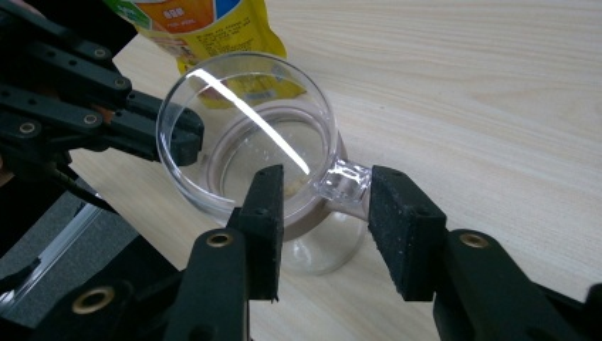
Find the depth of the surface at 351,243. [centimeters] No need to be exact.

22 centimeters

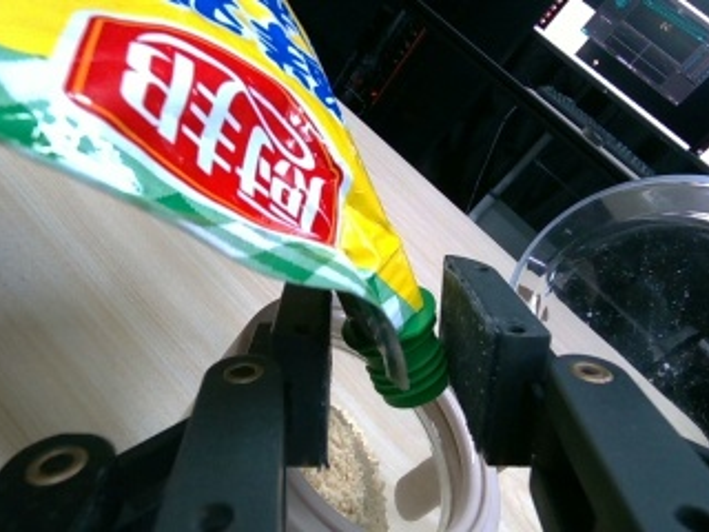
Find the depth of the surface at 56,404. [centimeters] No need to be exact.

17 centimeters

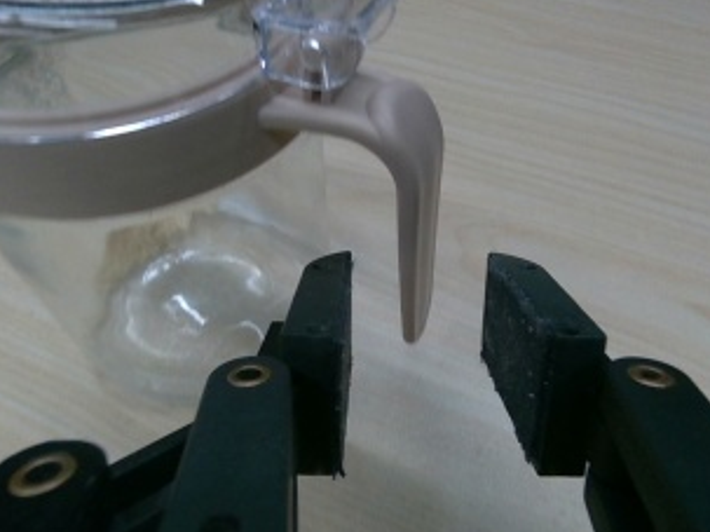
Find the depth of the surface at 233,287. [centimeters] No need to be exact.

18 centimeters

